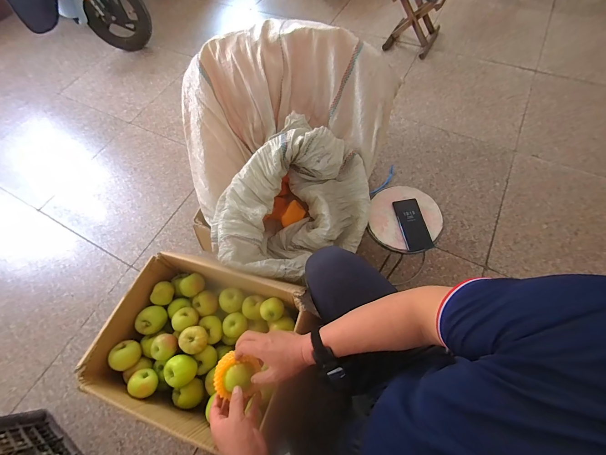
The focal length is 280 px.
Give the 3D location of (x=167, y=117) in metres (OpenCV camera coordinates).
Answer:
(-0.746, -0.606, 1.523)

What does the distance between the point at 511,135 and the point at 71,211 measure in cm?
210.7

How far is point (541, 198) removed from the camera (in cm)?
110.6

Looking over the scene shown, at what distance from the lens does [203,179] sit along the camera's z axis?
2.713 feet

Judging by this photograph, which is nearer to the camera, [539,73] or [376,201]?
[376,201]

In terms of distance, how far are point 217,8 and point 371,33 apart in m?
1.318

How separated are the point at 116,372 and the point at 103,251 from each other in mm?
715

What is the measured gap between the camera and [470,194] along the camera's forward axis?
3.790 feet

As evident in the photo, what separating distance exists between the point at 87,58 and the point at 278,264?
2.207 m

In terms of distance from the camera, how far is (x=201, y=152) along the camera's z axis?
811mm

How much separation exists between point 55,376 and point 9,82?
198.2 cm

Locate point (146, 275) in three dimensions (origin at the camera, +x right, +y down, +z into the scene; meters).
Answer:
(-0.386, 0.117, 0.682)

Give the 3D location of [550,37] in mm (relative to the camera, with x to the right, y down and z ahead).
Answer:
(1770, -1363, 1977)

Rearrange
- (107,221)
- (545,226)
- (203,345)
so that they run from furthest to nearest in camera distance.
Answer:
(107,221) → (545,226) → (203,345)

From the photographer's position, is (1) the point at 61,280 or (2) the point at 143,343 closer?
(2) the point at 143,343

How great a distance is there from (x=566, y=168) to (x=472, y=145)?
0.369m

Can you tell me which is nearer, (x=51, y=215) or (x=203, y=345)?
(x=203, y=345)

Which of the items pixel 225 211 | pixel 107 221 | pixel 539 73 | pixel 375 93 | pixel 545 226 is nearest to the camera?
pixel 225 211

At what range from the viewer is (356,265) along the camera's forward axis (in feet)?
1.973

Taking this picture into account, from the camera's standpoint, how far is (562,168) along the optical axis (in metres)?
1.171

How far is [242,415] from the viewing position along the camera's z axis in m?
0.471

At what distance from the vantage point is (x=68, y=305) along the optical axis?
106.8 centimetres

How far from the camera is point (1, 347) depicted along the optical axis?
101.3 centimetres
